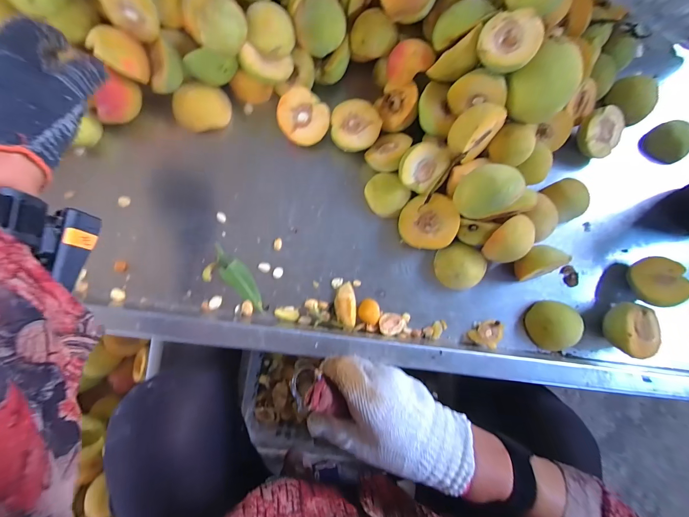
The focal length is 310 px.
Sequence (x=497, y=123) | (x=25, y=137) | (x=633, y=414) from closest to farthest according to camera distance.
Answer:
(x=25, y=137)
(x=497, y=123)
(x=633, y=414)

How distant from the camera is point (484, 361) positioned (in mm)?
344

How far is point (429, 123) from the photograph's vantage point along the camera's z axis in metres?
0.40

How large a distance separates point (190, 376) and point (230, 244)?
16.1 centimetres

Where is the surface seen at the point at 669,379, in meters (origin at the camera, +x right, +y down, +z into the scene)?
(0.367, 0.137, 0.354)

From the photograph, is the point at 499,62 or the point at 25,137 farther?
the point at 499,62

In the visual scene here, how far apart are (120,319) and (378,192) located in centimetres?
32.6

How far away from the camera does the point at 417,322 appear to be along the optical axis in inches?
16.20

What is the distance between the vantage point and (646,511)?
0.73 metres

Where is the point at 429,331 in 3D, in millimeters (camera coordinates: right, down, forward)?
(110, 95, 405)

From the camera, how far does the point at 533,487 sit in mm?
259

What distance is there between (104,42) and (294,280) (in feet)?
1.10

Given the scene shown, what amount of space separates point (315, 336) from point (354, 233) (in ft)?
0.49

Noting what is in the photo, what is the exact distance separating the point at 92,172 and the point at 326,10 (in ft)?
1.20

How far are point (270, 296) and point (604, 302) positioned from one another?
0.43 meters

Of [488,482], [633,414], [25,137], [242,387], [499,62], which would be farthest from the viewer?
[633,414]

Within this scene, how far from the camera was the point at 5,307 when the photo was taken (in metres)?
0.19

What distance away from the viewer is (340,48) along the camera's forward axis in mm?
405

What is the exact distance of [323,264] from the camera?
1.357 feet

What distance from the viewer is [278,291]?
0.40m

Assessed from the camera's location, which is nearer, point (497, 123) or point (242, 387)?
point (497, 123)

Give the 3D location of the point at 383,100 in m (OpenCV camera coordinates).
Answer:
(0.053, -0.215, 0.428)
